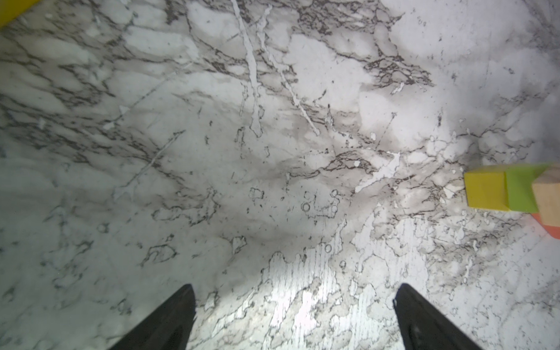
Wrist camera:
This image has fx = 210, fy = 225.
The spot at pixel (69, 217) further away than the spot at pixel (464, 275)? no
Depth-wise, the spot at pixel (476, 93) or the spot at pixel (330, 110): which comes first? the spot at pixel (330, 110)
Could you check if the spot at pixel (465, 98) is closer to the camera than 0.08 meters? no
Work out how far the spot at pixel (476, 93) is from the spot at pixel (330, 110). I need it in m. 0.154 meters
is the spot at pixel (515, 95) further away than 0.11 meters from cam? yes
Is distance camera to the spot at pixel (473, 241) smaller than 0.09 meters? no
